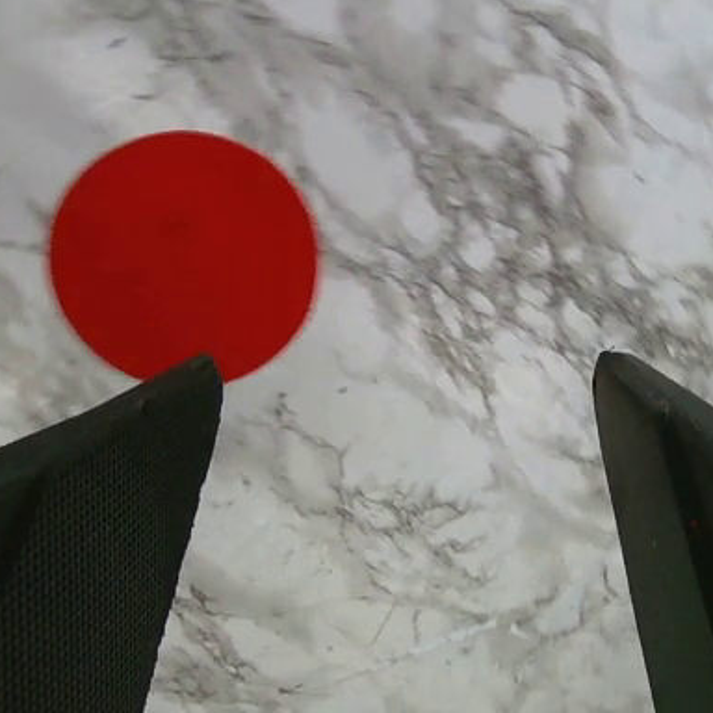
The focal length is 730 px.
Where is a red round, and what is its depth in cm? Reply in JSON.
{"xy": [182, 253], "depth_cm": 22.9}
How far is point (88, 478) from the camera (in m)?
0.091
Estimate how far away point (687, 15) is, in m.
0.491
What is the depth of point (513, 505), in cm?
48.5
